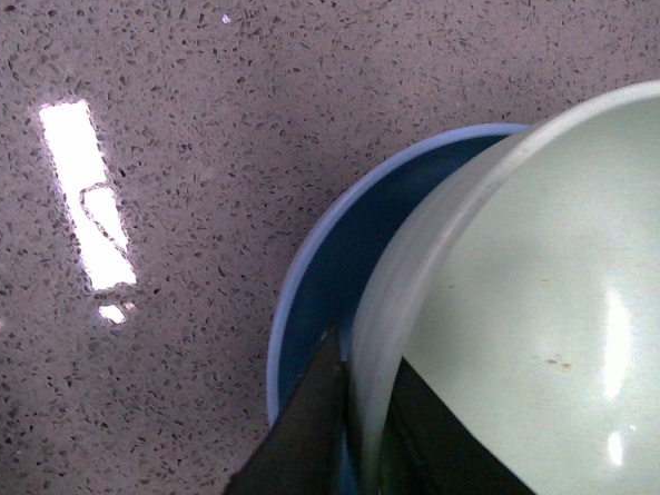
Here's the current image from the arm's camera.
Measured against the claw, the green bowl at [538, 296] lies right.
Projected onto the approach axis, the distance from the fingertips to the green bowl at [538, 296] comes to 3.4 cm.
